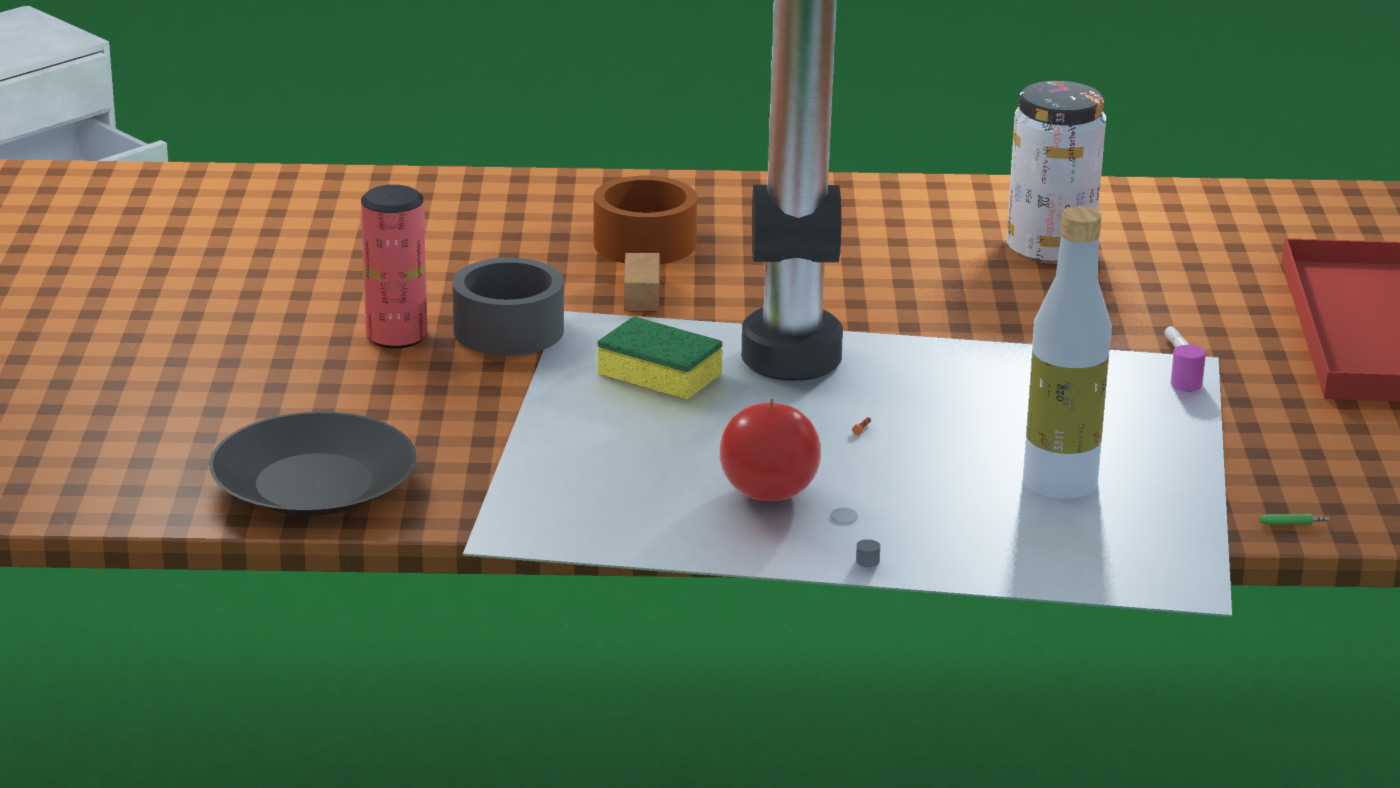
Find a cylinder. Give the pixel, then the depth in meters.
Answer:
[1188, 367], 2.520 meters

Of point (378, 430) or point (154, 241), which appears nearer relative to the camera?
point (378, 430)

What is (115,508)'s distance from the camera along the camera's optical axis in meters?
2.329

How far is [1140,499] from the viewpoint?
2364mm

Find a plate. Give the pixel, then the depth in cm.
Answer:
(312,462), 239.1 cm

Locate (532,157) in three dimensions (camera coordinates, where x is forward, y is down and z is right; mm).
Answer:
(4629, -364, -258)

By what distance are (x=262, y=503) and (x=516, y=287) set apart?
1.390 feet

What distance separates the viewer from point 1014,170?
2.743 meters

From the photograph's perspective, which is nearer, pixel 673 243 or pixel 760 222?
pixel 760 222

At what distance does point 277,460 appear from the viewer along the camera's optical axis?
7.850ft

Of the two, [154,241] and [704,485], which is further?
[154,241]

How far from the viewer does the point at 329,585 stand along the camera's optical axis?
3.486 metres

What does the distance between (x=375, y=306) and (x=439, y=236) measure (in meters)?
0.240

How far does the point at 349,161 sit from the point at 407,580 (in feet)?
4.134

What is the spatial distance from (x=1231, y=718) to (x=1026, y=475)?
3.247 feet

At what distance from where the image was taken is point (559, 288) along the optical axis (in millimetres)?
2579

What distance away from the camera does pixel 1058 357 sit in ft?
7.576

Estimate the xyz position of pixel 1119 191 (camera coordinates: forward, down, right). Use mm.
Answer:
(2911, -196, 407)

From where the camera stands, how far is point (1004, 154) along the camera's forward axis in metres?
4.670
